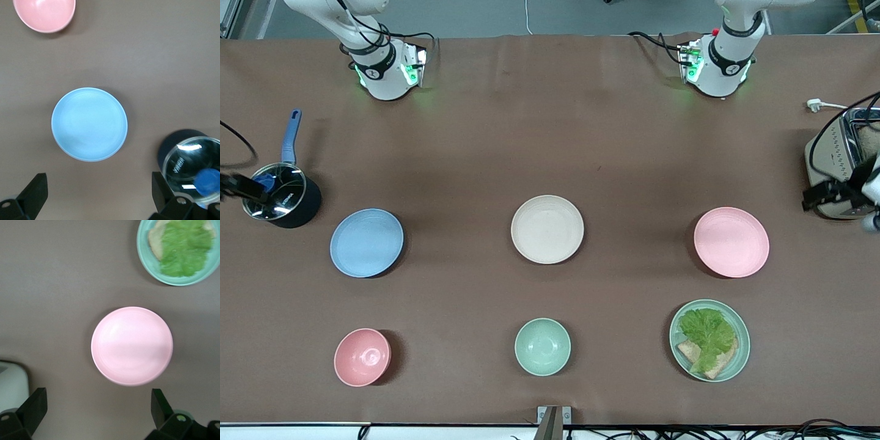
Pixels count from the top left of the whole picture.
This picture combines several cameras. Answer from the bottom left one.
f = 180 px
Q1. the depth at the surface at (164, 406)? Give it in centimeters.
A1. 11.8

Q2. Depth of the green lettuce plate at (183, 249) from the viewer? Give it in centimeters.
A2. 38.9

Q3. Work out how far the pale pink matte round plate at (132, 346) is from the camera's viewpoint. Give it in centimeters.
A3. 45.7

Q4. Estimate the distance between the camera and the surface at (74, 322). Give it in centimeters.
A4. 45.1

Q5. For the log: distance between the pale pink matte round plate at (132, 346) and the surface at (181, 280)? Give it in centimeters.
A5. 19.8

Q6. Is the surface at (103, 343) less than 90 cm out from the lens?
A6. Yes.

